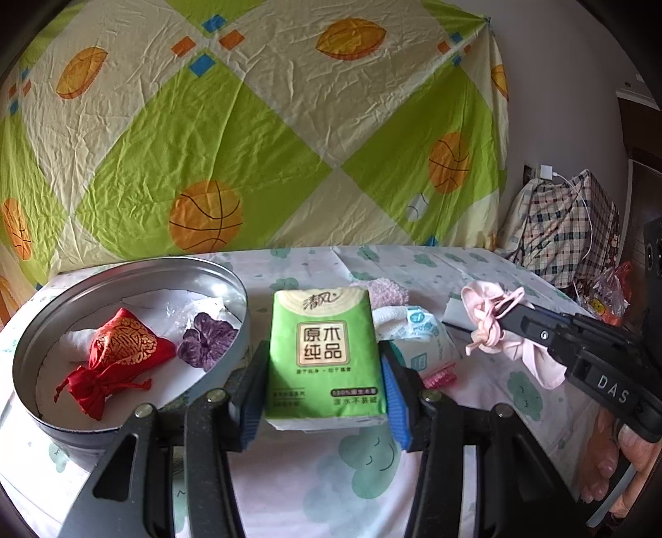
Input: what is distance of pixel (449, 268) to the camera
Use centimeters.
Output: 47.4
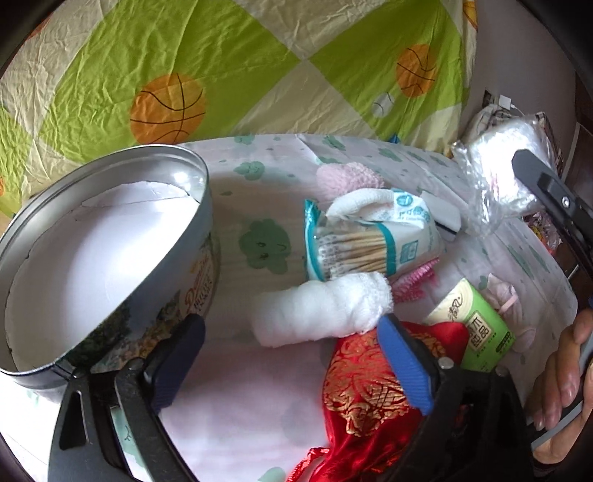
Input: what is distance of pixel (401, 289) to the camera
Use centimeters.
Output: 15.3
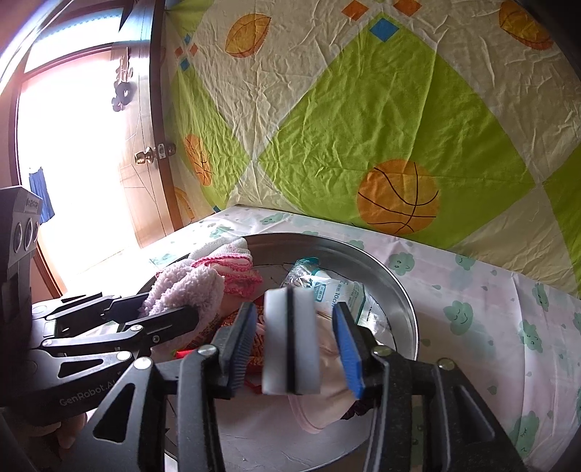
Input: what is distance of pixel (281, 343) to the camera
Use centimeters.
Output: 10.1
